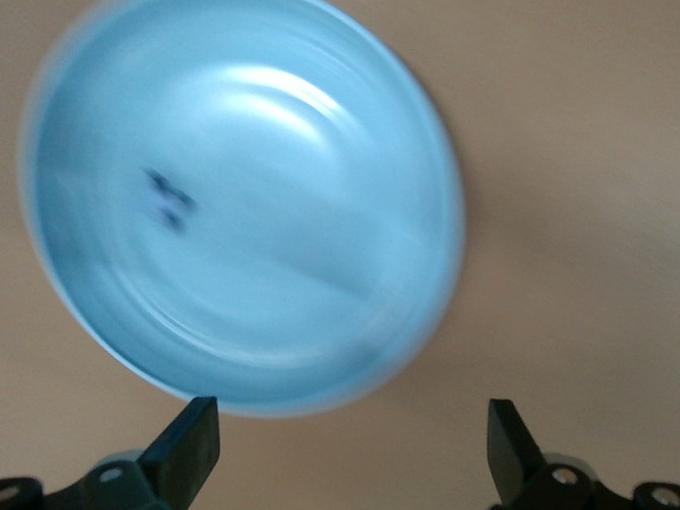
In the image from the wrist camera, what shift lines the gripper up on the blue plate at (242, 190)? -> Left 5.8 cm and up 8.7 cm
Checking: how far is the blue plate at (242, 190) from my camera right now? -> Approx. 22.4 cm
